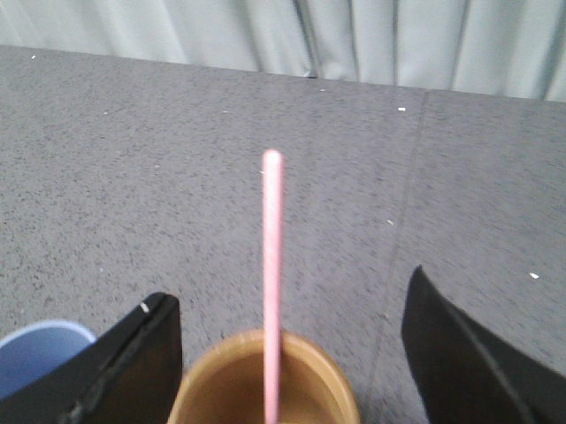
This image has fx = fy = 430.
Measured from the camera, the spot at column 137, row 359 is 8.8 cm away.
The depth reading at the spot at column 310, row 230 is 42.3 cm.
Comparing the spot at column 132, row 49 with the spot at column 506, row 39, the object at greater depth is the spot at column 132, row 49.
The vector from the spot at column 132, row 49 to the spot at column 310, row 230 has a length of 46.2 cm.
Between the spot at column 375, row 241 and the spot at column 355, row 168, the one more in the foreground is the spot at column 375, row 241.
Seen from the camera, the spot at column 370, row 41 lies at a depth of 54.8 cm.
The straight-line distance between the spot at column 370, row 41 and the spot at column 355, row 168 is 18.1 cm.
